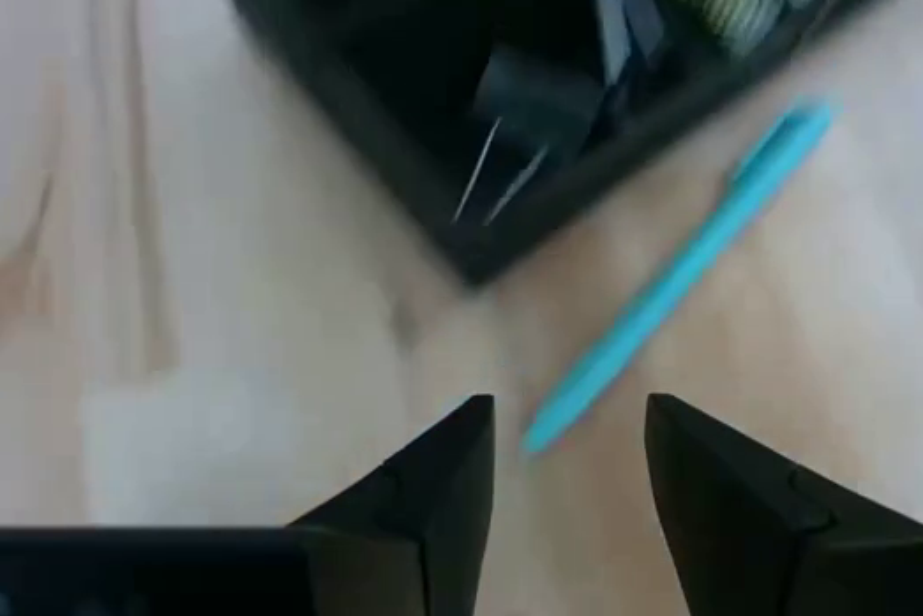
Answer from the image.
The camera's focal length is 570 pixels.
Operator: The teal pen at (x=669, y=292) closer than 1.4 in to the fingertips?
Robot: No
